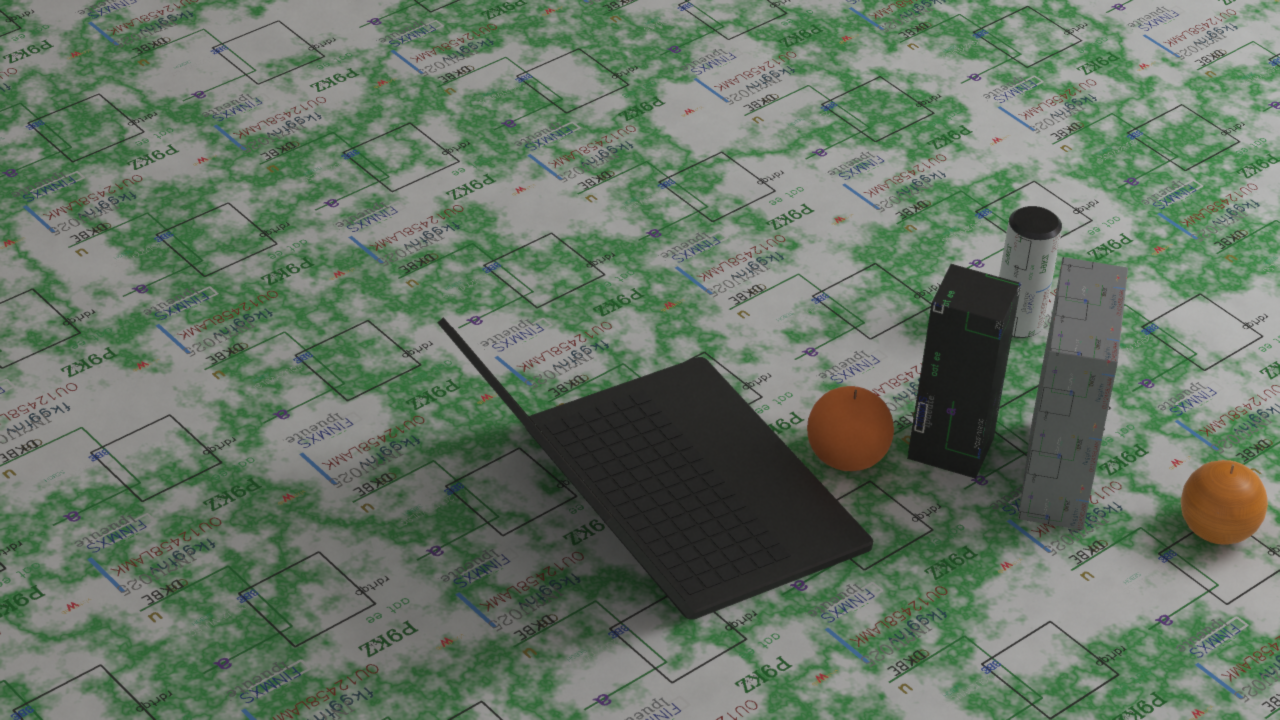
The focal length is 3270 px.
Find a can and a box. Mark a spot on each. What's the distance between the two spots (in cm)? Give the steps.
Can: pixel (1031, 264), depth ≈ 324.3 cm
Box: pixel (963, 370), depth ≈ 306.6 cm
Difference across the image ≈ 13.5 cm
Depth difference = 324.3 − 306.6 = 17.7 cm
Distance = √(difference across the image² + depth difference²) = √(13.5² + 17.7²) = 22.3 cm
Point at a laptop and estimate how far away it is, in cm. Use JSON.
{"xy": [692, 484], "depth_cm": 309.1}
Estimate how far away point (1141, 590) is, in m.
3.038
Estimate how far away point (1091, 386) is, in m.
2.983
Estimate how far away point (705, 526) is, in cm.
304.7
